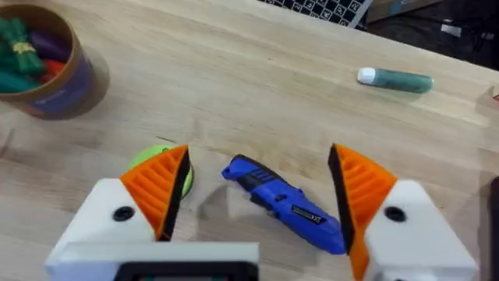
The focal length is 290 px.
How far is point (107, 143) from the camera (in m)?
0.432
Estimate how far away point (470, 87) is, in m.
0.551
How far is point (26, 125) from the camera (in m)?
0.426
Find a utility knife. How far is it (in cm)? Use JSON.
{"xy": [284, 203], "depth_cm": 36.4}
